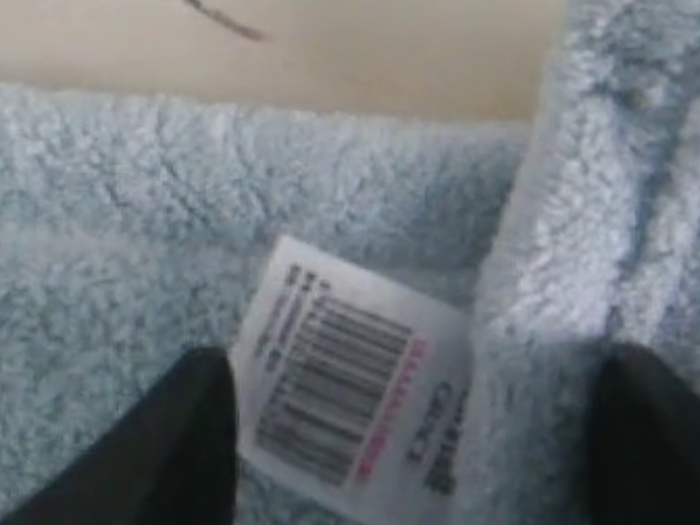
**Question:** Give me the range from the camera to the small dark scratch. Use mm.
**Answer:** 143

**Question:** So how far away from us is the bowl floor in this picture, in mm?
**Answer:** bowl floor not visible

